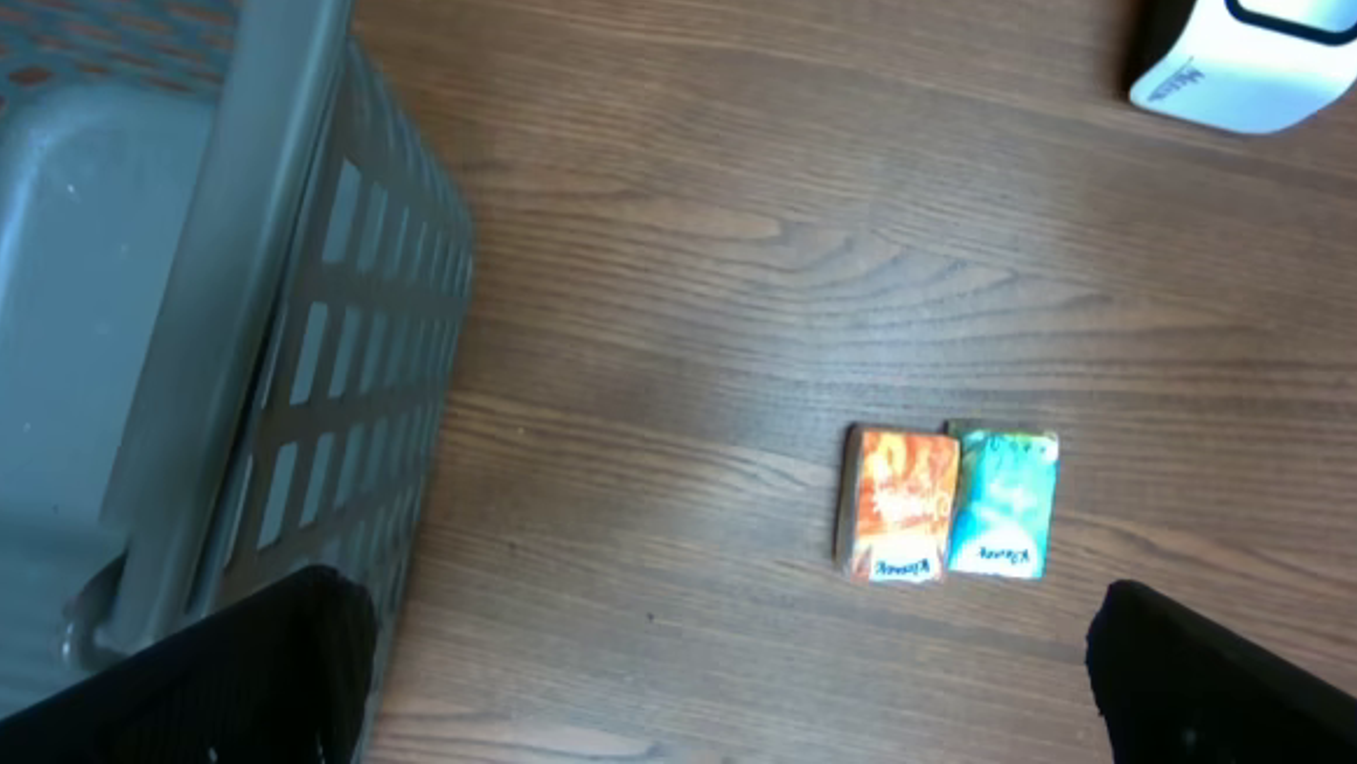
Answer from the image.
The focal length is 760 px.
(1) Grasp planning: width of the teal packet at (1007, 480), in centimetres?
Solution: I'd put it at 4.8 cm.
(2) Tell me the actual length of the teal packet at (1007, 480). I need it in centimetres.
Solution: I'd put the teal packet at (1007, 480) at 7.0 cm.
